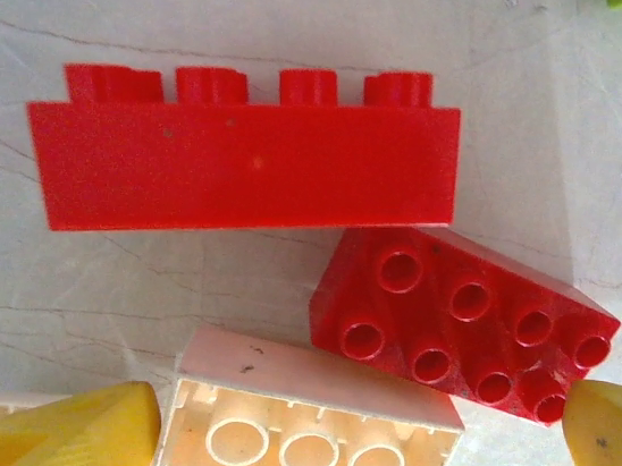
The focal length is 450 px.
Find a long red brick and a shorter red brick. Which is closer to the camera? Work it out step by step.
Long red brick: at (244, 168), depth ≈ 6.7 cm
Shorter red brick: at (465, 332), depth ≈ 9.7 cm
Compare the depths: 6.7 < 9.7
Closer: long red brick
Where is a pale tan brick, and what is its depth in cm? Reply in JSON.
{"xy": [307, 440], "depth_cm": 10.1}
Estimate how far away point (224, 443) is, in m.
0.097
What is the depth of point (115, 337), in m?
0.106
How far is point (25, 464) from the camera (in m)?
0.061
